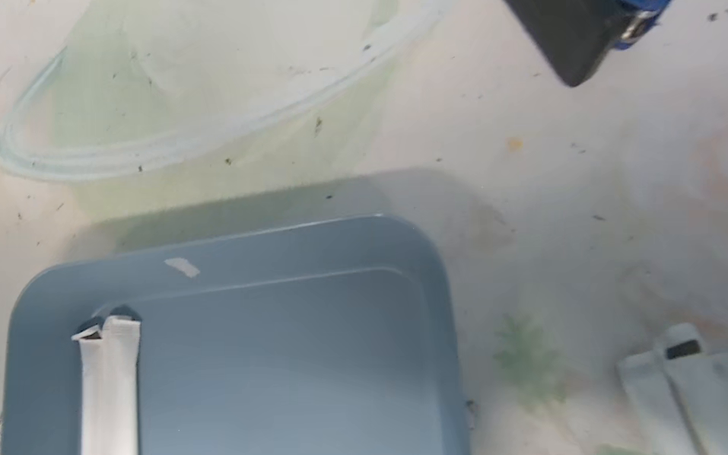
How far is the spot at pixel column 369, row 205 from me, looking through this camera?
0.239 m

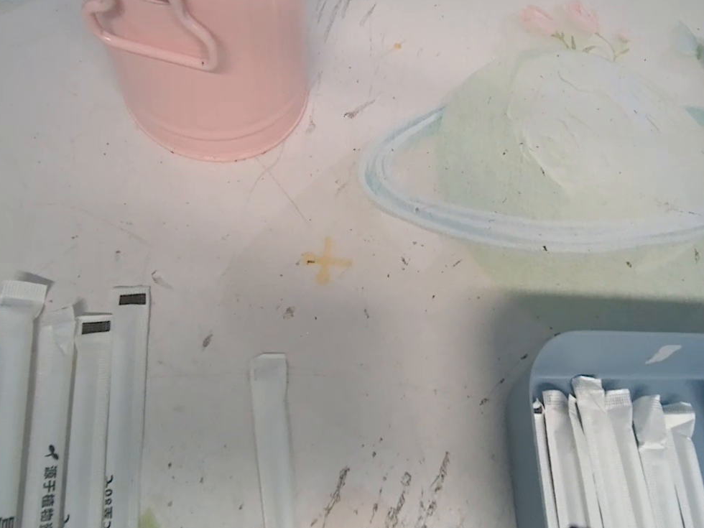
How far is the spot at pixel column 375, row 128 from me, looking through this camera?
0.273 m

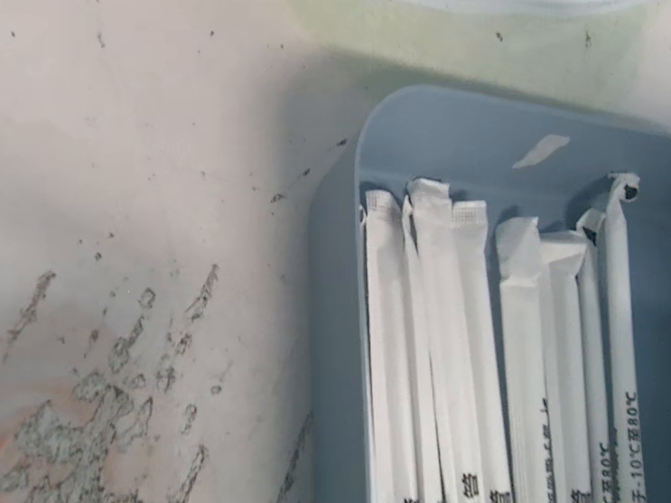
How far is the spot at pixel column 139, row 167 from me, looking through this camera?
0.165 m

